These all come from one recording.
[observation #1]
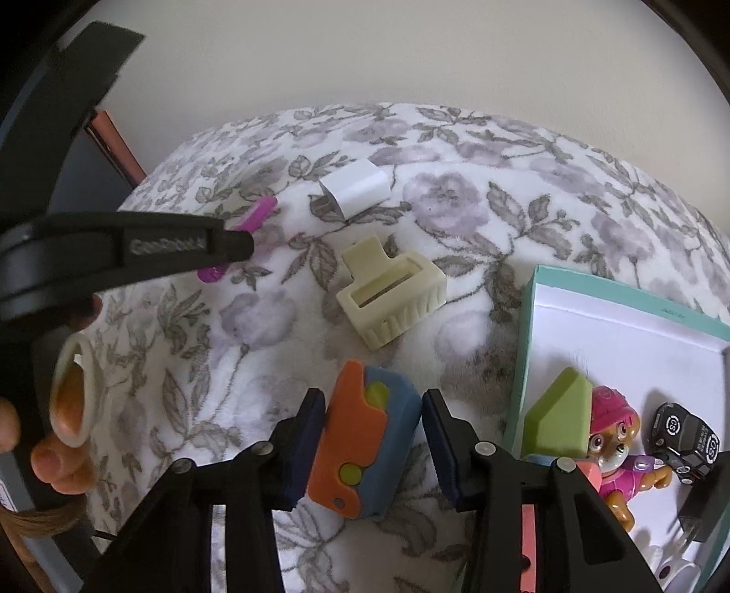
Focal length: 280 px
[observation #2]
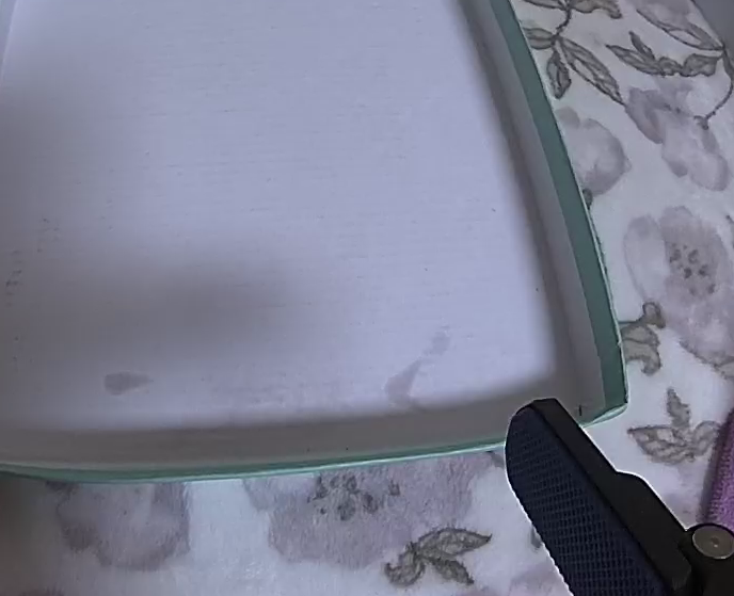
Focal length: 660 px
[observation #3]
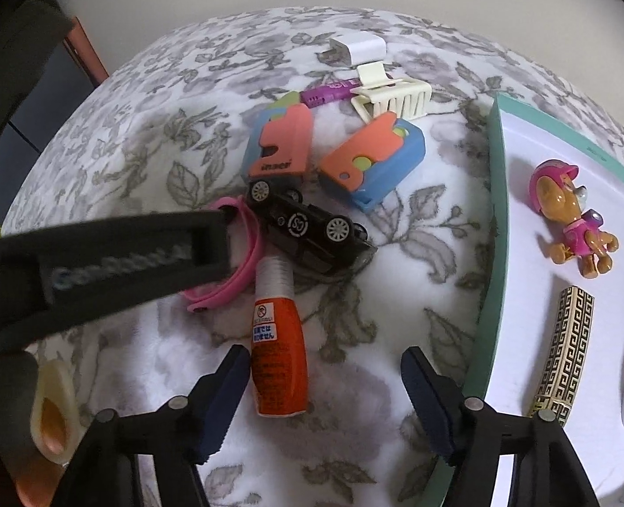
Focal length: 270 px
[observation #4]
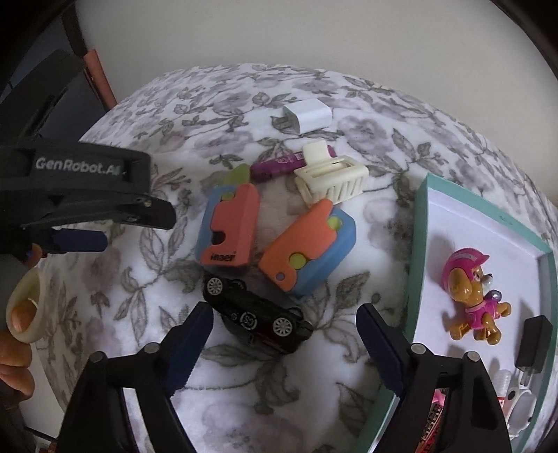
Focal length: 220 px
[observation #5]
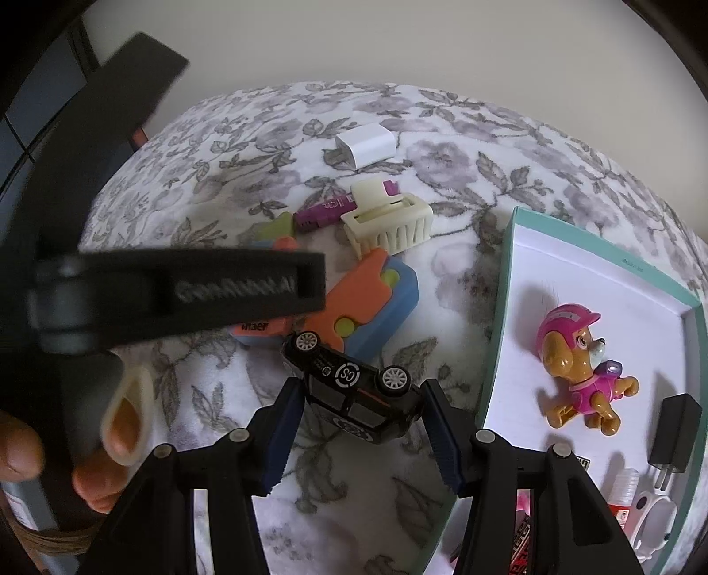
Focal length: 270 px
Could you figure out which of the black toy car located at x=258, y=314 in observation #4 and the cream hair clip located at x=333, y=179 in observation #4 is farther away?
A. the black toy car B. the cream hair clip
B.
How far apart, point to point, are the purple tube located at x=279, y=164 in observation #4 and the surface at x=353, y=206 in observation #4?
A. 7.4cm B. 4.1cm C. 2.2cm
A.
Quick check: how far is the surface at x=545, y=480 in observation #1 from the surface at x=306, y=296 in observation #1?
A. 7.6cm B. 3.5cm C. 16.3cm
C.
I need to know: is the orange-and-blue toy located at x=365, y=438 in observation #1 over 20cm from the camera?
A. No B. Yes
A.
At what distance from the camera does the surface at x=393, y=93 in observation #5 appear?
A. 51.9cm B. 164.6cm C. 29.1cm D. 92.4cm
C.
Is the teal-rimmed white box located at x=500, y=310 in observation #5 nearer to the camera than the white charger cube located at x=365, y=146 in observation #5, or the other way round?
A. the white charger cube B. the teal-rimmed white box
B.
